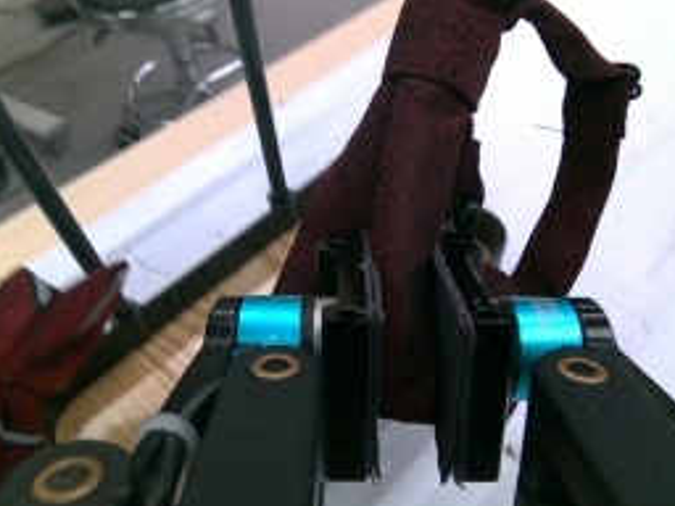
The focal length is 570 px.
* **the spot at (93, 96) or the spot at (428, 249) in front:** the spot at (428, 249)
* **the dark red necktie located at (436, 119) depth:** 8.5 cm
* **camera-to-spot at (523, 312) distance:** 8.2 cm
* **depth reading for the spot at (162, 188):** 33.9 cm
* **farther object (the spot at (349, 473) | the spot at (299, 151)):** the spot at (299, 151)
* **true distance the spot at (349, 473) to the dark red necktie located at (436, 119):** 5.3 cm
* **the spot at (299, 151) distance from the spot at (93, 96):** 146.7 cm
